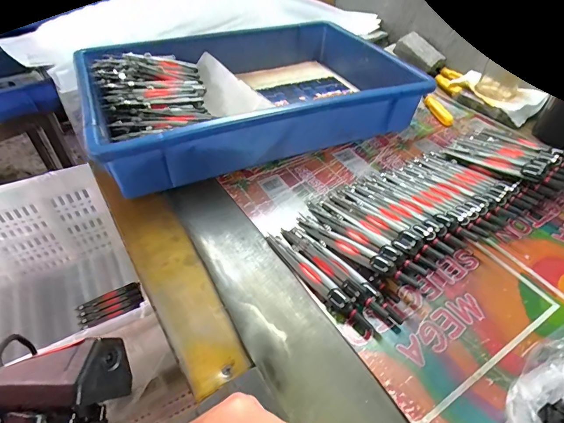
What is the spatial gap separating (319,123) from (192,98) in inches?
6.63

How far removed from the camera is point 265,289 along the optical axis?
0.960 feet

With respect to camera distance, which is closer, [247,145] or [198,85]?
[247,145]

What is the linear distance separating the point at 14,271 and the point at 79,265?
106 mm

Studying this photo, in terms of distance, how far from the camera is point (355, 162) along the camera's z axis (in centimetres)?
43.1

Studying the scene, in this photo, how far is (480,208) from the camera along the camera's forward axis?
13.22 inches

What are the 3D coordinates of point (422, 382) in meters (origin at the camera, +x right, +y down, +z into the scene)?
(0.103, 0.125, 0.245)

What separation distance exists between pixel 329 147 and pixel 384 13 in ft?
1.417

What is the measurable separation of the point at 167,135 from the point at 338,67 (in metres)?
0.416

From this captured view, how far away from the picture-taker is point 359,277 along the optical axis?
0.968 feet

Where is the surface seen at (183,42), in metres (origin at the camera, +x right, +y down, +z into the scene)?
(-0.139, -0.237, 0.470)

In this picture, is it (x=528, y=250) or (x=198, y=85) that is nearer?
(x=528, y=250)

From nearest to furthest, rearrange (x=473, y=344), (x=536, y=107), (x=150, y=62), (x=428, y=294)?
1. (x=473, y=344)
2. (x=428, y=294)
3. (x=150, y=62)
4. (x=536, y=107)

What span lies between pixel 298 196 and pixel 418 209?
5.04 inches

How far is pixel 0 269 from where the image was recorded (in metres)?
0.624

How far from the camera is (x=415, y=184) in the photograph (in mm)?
377

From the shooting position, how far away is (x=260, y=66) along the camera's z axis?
24.53 inches

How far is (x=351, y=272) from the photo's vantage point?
299mm

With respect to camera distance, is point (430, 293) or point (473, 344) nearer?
point (473, 344)

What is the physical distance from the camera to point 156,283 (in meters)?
0.294

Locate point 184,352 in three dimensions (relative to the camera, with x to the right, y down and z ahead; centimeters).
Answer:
(-7.4, 10.7, 25.4)

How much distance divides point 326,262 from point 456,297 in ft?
0.386

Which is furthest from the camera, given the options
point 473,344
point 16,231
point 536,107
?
point 16,231
